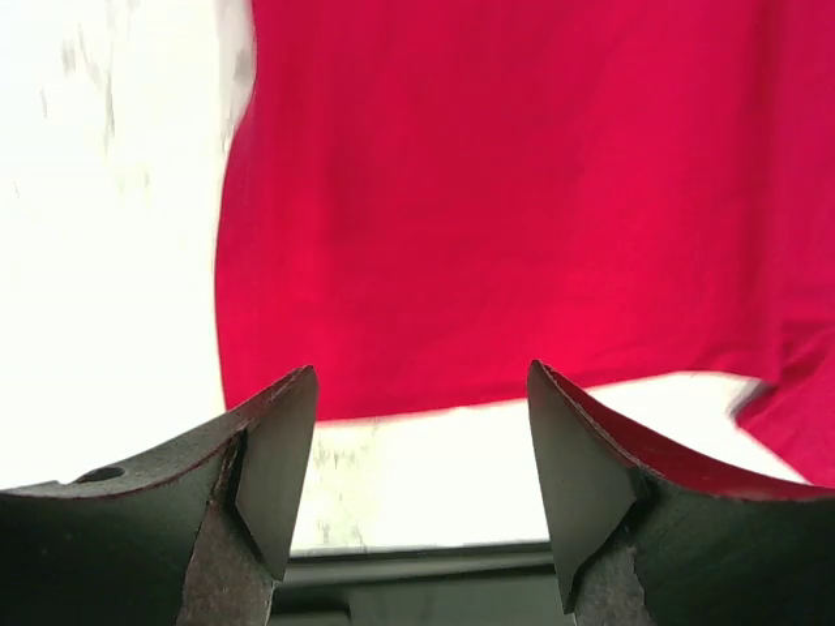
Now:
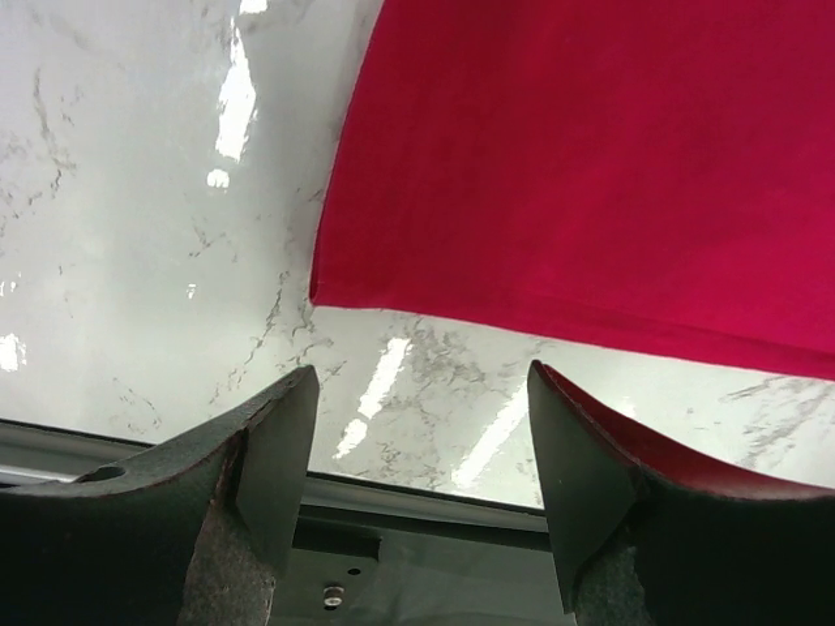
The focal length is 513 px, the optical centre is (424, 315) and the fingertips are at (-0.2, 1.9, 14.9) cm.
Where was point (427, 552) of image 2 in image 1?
[390, 608]
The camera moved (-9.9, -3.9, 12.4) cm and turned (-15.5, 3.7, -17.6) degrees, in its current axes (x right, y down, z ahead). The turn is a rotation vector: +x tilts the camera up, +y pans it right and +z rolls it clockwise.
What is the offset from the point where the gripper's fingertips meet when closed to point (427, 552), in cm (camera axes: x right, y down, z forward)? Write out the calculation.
Match in image 1: (390, 608)
Lens distortion: small
With the camera's turn undone = (390, 608) rotated by (15.5, -3.7, 17.6) degrees = (303, 423)
Parallax in y = 423 − 552 = -129 px
Pixels from centre = 423 − 315 = 108 px
Depth = (focal length × move down − pixels from centre × move ahead) ÷ parallax = (513 × (-3.9) − 108 × 12.4) ÷ (-129) = (-2000.7 − 1339.2) ÷ (-129) = -3339.9 ÷ (-129) = 25.9 cm
Right of the camera = (x − centre x) × depth ÷ focal length = (427 − 424) × 25.9 ÷ 513 = 0.2 cm
Down from the camera = (y − centre y) × depth ÷ focal length = (552 − 315) × 25.9 ÷ 513 = 12.0 cm
From the fingertips = (right, down, depth) − fingertips = (0.2, 12.0, 25.9) − (-0.2, 1.9, 14.9) = (0.4, 10.1, 11.0) cm
Would closing now pinch that exact spot? no
